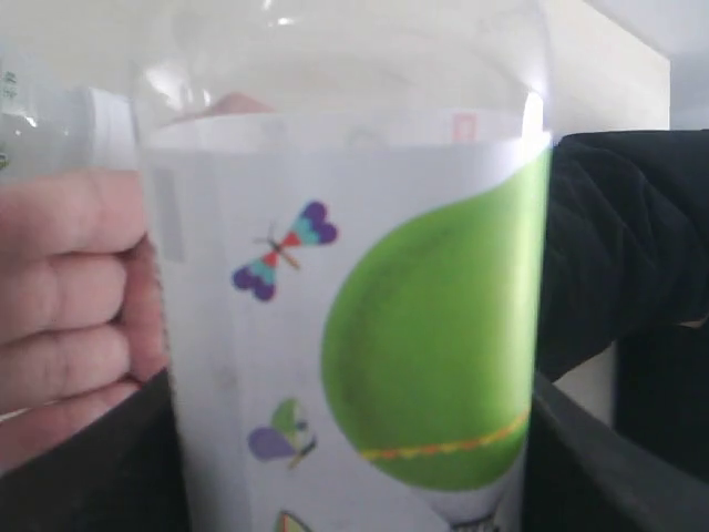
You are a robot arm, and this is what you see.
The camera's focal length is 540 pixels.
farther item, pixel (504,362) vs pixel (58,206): pixel (58,206)
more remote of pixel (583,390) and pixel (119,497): pixel (583,390)
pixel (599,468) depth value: 0.07 m
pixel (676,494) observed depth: 0.07 m
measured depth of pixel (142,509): 0.08 m
